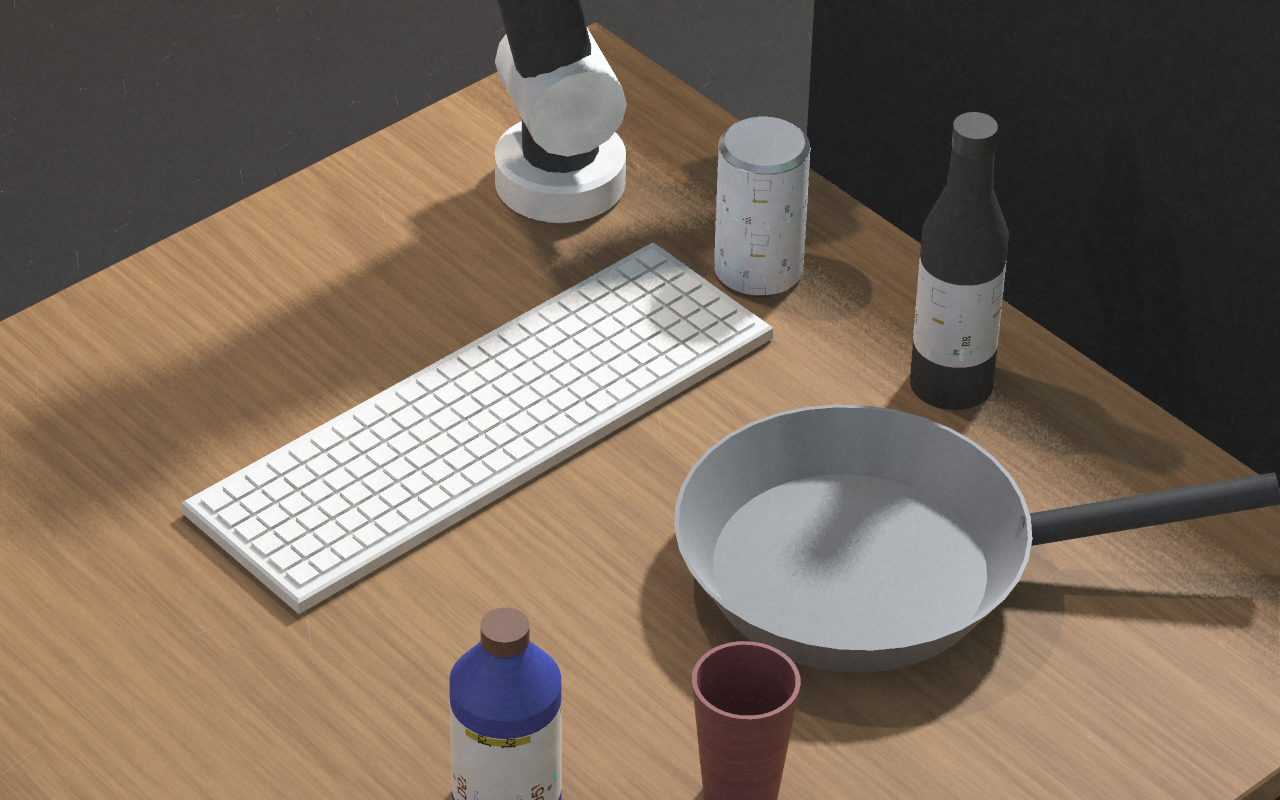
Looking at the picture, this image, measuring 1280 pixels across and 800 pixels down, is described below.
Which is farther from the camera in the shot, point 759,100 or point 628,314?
point 759,100

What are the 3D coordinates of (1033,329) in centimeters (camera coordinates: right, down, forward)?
(28.7, -5.1, 275.4)

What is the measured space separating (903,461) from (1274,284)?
0.469 metres

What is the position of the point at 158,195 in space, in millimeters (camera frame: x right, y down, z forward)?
(-488, -207, 3831)

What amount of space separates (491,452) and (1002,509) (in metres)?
0.356

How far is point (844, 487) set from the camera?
8.587ft

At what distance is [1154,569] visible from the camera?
2.567 metres

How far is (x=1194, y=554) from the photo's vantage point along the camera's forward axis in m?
2.578

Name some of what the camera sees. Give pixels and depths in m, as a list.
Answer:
- keyboard (473, 426): 2.643 m

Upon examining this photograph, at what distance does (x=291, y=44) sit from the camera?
402.9 centimetres

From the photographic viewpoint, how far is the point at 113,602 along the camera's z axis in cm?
252.7

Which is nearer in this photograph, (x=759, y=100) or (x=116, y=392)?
(x=116, y=392)

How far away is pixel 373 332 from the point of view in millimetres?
2740

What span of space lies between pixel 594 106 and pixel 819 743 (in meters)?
0.574

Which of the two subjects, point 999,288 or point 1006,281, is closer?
point 999,288

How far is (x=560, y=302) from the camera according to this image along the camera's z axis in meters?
2.742

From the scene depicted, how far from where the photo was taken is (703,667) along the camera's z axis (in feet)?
7.706

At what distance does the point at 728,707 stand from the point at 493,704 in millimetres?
169
